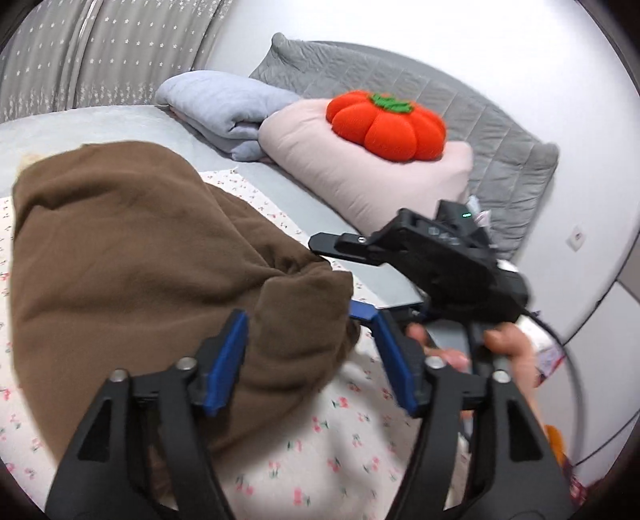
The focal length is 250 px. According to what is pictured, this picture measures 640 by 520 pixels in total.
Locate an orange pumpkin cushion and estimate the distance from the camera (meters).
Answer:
(386, 120), 0.534 meters

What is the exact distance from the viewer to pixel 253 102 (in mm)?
623

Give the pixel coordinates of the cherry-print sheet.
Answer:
[320, 452]

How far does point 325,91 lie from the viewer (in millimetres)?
1048

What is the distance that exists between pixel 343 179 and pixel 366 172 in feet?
0.19

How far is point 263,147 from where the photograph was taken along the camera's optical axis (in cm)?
67.9

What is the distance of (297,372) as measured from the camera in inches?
5.24

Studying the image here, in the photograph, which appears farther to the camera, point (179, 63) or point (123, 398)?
point (179, 63)

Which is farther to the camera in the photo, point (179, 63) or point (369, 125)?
point (179, 63)

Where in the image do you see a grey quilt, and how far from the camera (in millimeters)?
[460, 120], 753 millimeters

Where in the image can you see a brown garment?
(132, 256)

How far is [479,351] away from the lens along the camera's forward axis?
0.13 m

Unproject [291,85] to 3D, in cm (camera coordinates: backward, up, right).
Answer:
(-114.7, 95.9, -11.3)

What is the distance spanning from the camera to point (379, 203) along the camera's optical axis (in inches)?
20.78

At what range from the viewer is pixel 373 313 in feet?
0.59

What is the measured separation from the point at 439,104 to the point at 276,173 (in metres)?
0.76

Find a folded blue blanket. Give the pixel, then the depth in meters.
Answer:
(224,108), 0.625 meters

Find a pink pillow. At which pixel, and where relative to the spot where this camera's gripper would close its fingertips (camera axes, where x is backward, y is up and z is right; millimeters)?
[360, 168], offset (-425, 242, 119)

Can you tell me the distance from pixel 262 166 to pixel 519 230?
954 millimetres

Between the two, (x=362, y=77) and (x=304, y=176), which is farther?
(x=362, y=77)

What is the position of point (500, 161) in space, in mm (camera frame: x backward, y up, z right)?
(-690, 362, 737)

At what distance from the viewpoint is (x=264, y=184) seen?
593mm

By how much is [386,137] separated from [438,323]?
0.52 metres
